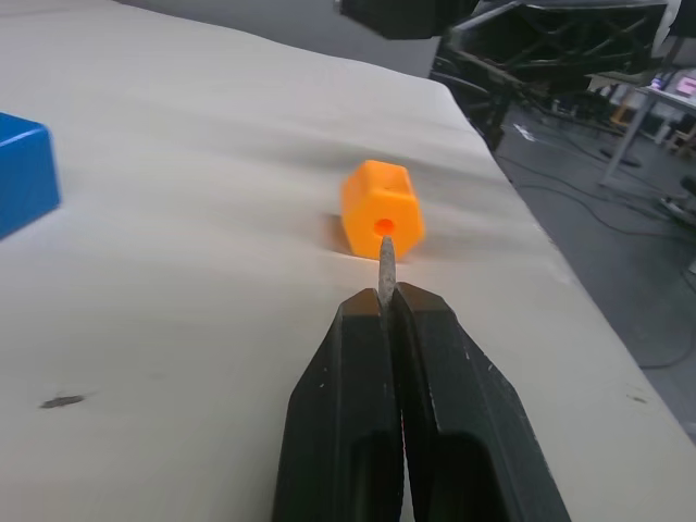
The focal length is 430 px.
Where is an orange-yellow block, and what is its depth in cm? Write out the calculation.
Position in the image: (381, 210)
Endpoints: (340, 211), (419, 207)
Size in the image = sqrt((419 - 340)^2 + (211 - 207)^2) = 79 px
Physical size: about 3.0 cm
Depth = focal length * physical size / size in the image = 430 * 3.0 / 79 = 16.3 cm
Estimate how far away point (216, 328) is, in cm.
11.8
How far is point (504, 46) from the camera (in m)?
0.124
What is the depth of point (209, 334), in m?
0.115
